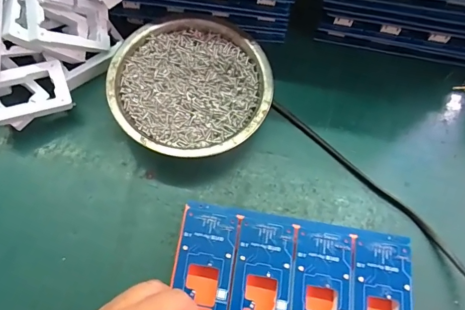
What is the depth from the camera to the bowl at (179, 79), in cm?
32.2
